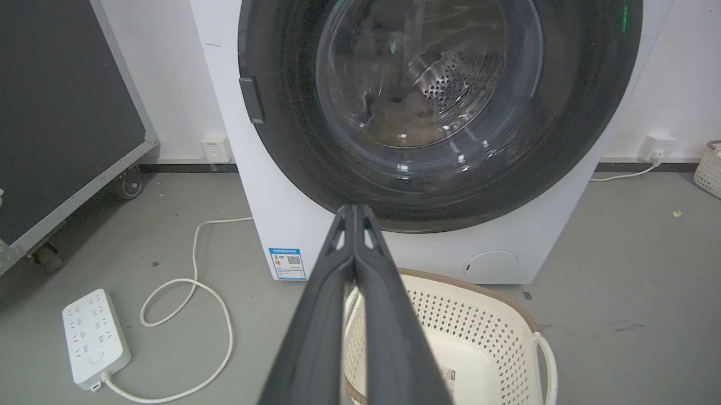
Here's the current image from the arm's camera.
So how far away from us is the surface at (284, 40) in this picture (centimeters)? It's roughly 34.7 cm from the lens.
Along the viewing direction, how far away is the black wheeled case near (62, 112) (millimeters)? It's 711 mm away.
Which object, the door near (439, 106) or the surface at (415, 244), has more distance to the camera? The surface at (415, 244), it's more distant.
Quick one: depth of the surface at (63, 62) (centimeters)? The camera is 70.6 cm from the surface at (63, 62).
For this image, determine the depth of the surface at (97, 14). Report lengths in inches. Roughly 31.2 in.
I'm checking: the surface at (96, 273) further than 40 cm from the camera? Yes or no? Yes
